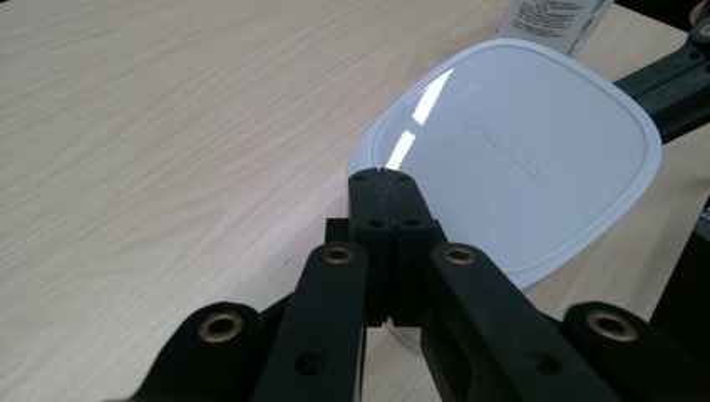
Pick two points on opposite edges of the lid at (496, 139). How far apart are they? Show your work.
Real span ≈ 6.6 cm
Edges: (415, 85), (614, 218)
Span in pixels = √((614 − 415)² + (218 − 85)²) = 239 px
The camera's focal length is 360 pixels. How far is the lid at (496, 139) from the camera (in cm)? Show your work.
Depth = focal length × real span ÷ span in pixels = 360 × 6.6 ÷ 239 = 9.9 cm
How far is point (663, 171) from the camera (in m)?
0.286
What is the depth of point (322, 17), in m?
0.380
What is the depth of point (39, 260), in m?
0.218
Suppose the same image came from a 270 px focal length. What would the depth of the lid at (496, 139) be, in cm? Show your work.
Depth = focal length × real span ÷ span in pixels = 270 × 6.6 ÷ 239 = 7.5 cm
